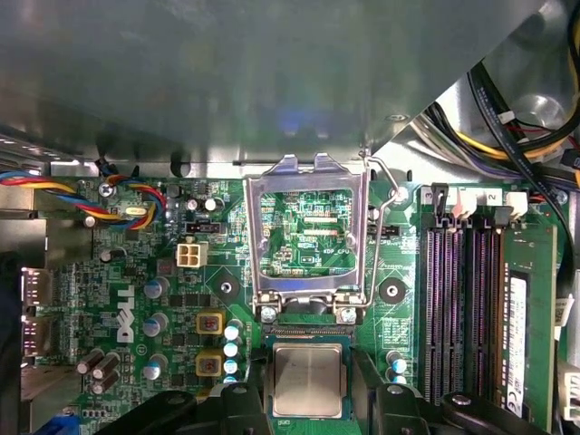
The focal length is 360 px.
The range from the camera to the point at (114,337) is 6.5 inches.
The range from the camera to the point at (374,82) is 2.8 inches.
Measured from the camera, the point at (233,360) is 6.2 inches away.
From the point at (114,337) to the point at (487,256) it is 6.8 inches.
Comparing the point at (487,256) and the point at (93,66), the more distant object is the point at (487,256).
